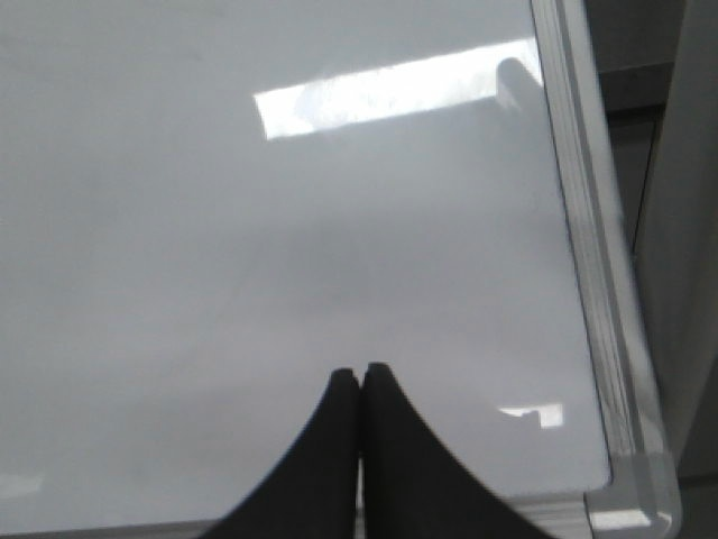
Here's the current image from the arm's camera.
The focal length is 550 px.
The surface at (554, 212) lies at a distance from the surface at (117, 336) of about 18.2 centimetres.
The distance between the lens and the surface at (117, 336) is 22.4 centimetres.
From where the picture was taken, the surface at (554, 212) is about 21.6 centimetres away.
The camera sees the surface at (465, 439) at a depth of 20.3 centimetres.
